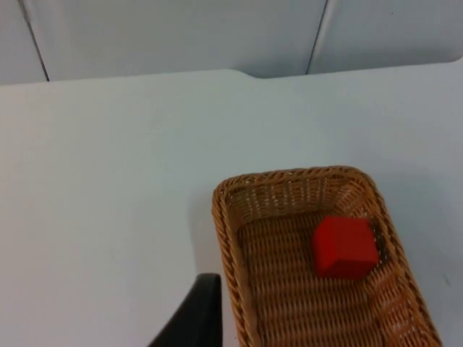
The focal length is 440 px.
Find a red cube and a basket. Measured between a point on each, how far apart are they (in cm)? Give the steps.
Red cube: pixel (344, 249), depth ≈ 44.7 cm
Basket: pixel (268, 213), depth ≈ 51.7 cm
Gap across the image ≈ 7.8 cm
Depth gap = 51.7 - 44.7 = 7.0 cm
Distance = sqrt(gap across the image^2 + depth gap^2) = sqrt(7.8^2 + 7.0^2) = 10.5 cm
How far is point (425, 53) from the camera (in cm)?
75.5
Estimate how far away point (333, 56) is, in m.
0.708
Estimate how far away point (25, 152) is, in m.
0.558
